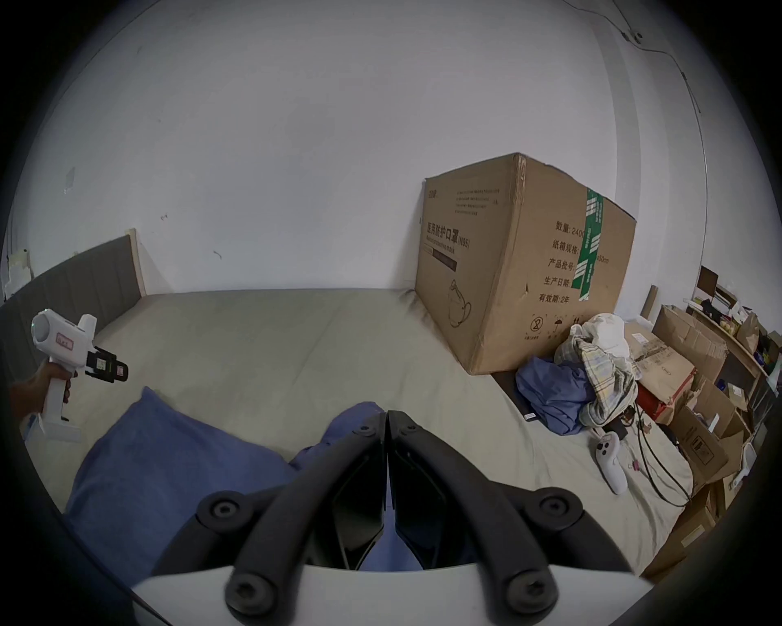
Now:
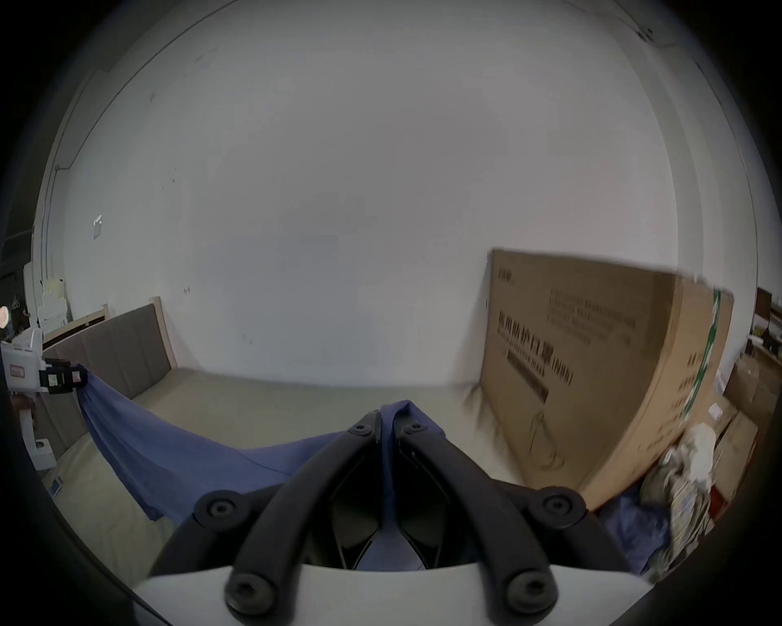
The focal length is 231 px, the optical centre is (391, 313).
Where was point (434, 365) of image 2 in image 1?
[376, 270]
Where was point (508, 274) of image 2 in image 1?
[434, 193]
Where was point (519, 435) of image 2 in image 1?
[441, 308]
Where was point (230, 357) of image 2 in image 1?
[200, 273]
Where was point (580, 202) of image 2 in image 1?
[507, 153]
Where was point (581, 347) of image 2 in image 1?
[473, 219]
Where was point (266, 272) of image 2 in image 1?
[241, 192]
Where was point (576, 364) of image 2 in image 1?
[471, 232]
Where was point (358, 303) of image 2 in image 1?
[316, 216]
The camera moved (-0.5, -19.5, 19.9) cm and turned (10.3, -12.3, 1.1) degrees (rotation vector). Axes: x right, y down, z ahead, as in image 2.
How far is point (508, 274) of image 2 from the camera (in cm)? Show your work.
In image 1: (434, 193)
Lens distortion: too large to triangulate
Estimated depth ≈ 57.9 cm
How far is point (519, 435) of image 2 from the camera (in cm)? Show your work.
In image 1: (441, 308)
Lens distortion: too large to triangulate
Estimated depth ≈ 46.1 cm
